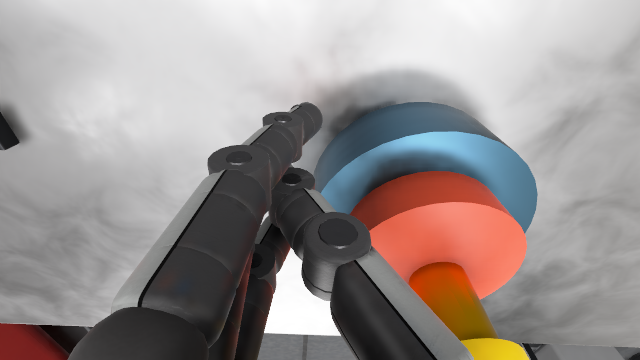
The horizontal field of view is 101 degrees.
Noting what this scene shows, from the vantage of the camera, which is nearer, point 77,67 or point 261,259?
point 261,259

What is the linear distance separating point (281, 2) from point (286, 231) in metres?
0.14

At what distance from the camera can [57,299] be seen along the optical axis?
344 millimetres

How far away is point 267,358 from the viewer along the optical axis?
229.1 centimetres

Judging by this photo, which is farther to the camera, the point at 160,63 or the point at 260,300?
the point at 160,63

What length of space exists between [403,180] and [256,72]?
0.396 feet

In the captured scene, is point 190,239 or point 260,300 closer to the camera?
point 190,239

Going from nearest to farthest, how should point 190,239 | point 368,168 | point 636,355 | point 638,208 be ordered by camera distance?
point 190,239 < point 368,168 < point 638,208 < point 636,355

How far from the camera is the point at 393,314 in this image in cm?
6.4

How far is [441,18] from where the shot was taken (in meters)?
0.16

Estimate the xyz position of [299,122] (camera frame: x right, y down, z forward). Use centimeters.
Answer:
(-0.8, -2.2, 10.4)

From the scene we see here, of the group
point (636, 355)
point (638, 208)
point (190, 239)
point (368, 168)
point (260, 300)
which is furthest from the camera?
point (636, 355)

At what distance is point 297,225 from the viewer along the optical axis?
92 mm

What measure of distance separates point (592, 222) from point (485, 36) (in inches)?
8.91

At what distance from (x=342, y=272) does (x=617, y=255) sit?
1.252ft

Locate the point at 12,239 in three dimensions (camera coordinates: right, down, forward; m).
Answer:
(-0.322, 0.062, 0.279)

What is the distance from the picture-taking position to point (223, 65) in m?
0.18

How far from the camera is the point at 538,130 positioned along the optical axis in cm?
20.4

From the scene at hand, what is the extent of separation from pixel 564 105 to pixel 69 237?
459mm

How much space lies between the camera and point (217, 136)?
0.686 ft

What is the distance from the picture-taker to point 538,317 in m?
0.36

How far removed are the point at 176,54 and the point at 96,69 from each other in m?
0.06

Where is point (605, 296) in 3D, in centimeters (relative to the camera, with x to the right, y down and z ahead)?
(35.3, 14.4, 33.0)
